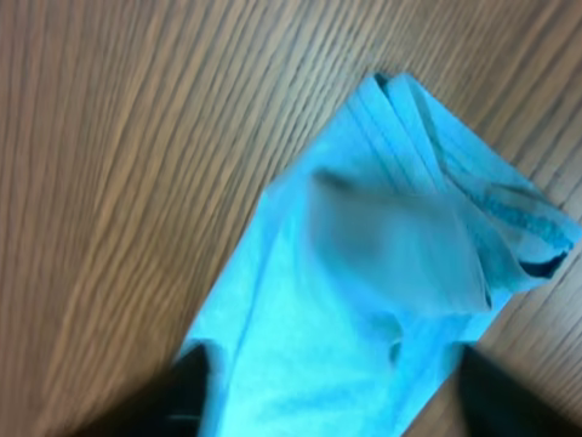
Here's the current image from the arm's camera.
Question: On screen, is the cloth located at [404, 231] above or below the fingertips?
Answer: Above.

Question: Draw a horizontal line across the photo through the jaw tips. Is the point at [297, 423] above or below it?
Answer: Below.

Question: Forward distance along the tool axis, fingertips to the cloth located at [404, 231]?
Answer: 9.6 centimetres.

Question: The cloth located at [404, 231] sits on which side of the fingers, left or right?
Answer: Right.

